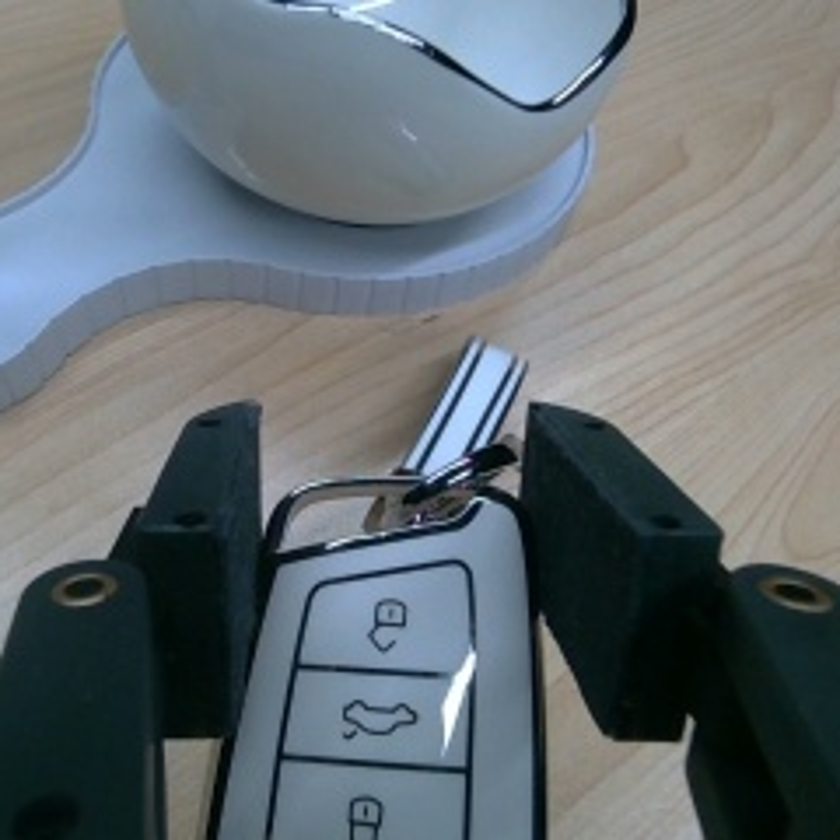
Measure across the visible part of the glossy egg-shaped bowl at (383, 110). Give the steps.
True size ≈ 10.1 cm
Edges: (173, 112), (593, 112)
Size in pixels = 593 − 173 = 420 px
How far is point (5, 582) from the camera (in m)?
0.173
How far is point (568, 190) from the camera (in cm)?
24.0
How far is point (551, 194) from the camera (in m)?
0.238
